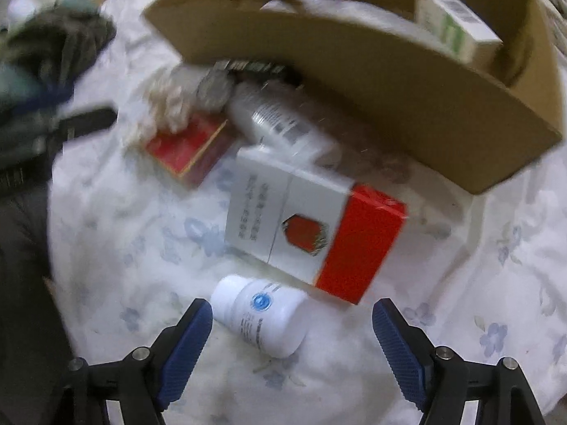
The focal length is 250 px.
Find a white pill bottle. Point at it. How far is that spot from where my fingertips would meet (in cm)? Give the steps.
Where the fingertips would meet: pixel (292, 303), depth: about 12.9 cm
White pill bottle: pixel (260, 317), depth: about 11.5 cm
Forward = object depth - fingertip depth = 11.5 - 12.9 = -1.4 cm
Right of the fingertips: about -1.5 cm
Down from the fingertips: about 0.3 cm
Straight-line distance = sqrt(forward^2 + right^2 + down^2) = sqrt((-1.4)^2 + (-1.5)^2 + 0.3^2) = 2.1 cm
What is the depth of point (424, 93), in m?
0.087
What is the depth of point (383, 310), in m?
0.098
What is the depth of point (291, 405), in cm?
13.3
